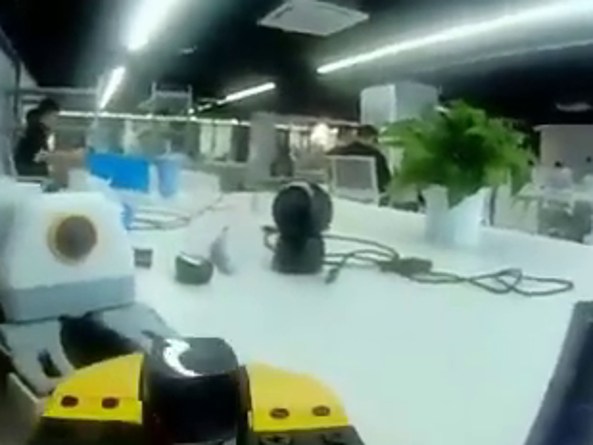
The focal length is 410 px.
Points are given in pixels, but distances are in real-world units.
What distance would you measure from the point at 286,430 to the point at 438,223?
0.873 metres

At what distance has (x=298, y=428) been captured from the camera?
8.0 centimetres

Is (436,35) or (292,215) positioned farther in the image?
(436,35)

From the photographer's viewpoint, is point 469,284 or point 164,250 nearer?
point 469,284

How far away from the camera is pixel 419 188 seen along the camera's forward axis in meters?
0.874

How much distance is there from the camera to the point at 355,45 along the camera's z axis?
4.372 meters

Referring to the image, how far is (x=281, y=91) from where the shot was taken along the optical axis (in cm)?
507.6

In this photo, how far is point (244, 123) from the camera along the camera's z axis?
5.128 metres

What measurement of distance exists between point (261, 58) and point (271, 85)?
1.279 ft

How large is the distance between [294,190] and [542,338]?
410 mm

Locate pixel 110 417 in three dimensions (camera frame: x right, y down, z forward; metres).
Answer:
(-0.037, 0.043, 0.073)

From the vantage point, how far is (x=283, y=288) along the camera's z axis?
0.546 meters

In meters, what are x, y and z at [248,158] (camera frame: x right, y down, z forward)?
(-0.614, -0.829, 5.190)

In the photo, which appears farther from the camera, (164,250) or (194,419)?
(164,250)

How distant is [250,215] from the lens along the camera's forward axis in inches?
44.76

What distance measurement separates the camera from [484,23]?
3.148m

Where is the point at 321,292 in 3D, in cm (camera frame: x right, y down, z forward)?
(3.5, 9.3, 53.8)

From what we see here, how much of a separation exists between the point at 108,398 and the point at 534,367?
1.234 ft

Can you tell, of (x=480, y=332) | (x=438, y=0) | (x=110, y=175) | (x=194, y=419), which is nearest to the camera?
(x=194, y=419)

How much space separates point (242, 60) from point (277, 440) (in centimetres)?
549.2

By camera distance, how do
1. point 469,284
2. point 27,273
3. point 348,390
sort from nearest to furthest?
point 27,273 < point 348,390 < point 469,284

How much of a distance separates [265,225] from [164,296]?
546mm

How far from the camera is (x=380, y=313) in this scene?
470 mm
